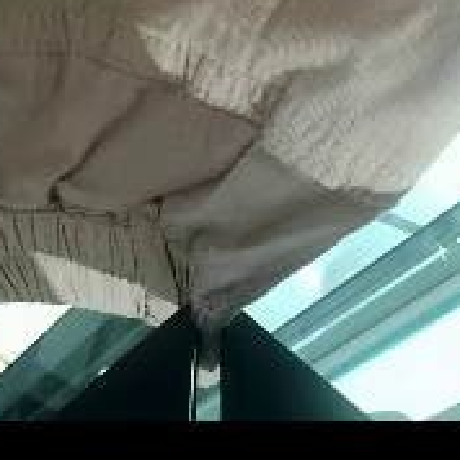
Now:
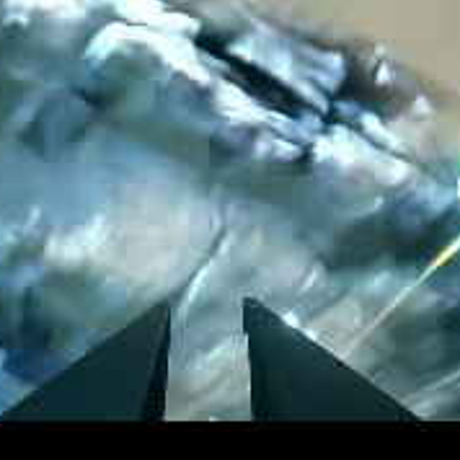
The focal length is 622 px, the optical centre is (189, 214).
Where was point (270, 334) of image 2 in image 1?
on the gripper
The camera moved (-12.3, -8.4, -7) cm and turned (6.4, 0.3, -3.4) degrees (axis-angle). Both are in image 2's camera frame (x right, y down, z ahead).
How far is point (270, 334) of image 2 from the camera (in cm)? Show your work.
Match in image 1: it moves with the camera, so can't triangulate
Estimated depth ≈ 13.8 cm
